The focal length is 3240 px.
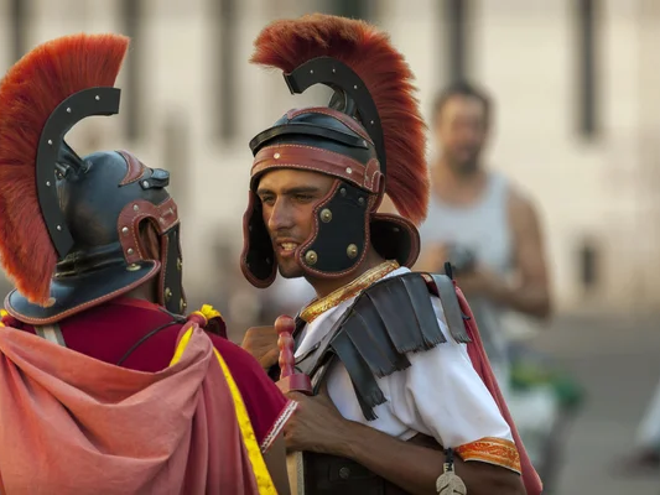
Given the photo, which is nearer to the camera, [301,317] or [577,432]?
[301,317]

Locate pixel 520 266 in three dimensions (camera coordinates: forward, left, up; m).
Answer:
(14.61, -0.86, -0.09)

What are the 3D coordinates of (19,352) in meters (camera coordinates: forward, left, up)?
(7.99, 0.77, -0.26)

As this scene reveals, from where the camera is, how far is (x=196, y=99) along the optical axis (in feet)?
194

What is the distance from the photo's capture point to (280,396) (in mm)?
8219

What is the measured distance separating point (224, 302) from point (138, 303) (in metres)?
34.0

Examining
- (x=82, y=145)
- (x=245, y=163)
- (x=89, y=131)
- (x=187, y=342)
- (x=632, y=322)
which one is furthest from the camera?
(x=245, y=163)

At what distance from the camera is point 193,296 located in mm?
52449

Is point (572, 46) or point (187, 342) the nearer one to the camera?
point (187, 342)

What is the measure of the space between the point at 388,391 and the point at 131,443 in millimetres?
1074

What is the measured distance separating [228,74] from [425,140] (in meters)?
49.3

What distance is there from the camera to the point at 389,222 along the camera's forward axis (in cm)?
908

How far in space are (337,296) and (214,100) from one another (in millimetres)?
49918

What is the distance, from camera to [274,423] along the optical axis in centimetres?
811

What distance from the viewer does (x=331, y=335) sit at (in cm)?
873

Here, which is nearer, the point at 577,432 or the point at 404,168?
the point at 404,168

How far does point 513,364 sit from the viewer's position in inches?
587

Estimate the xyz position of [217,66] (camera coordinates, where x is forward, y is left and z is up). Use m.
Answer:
(58.83, 2.04, 3.29)

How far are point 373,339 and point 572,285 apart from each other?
4398 cm

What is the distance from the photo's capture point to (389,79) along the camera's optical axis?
30.8 feet

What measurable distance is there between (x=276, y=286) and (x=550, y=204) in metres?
26.8

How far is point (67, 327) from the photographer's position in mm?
8160

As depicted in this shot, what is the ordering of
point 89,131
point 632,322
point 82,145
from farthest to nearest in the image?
point 632,322 > point 82,145 > point 89,131
